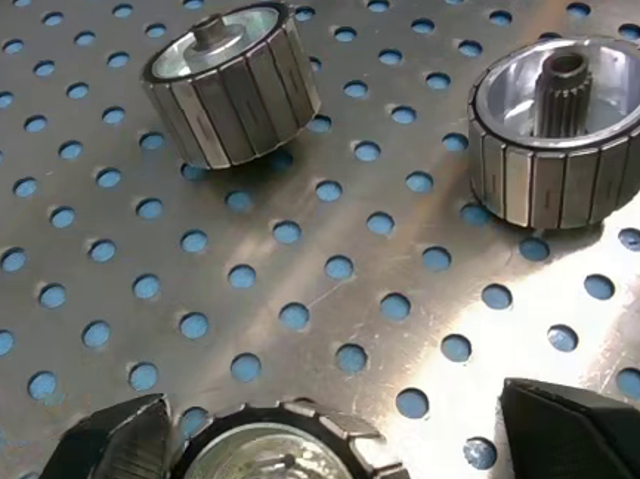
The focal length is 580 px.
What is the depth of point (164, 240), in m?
0.14
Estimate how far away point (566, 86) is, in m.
0.11
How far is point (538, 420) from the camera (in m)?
0.09
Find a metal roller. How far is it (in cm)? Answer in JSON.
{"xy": [231, 89], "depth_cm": 12.0}
